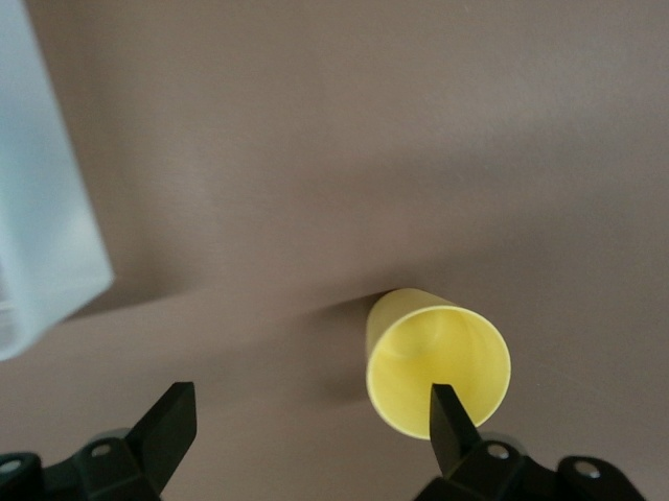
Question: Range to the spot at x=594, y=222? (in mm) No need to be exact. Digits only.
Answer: 290

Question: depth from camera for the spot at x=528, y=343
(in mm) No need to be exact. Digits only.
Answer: 301

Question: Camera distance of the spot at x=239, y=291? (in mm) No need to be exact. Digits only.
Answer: 282

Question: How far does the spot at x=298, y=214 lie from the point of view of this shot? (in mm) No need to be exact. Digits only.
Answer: 276

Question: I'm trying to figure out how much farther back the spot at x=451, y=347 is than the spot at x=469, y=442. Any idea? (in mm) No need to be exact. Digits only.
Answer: 163

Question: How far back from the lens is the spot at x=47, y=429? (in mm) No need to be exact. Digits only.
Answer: 289

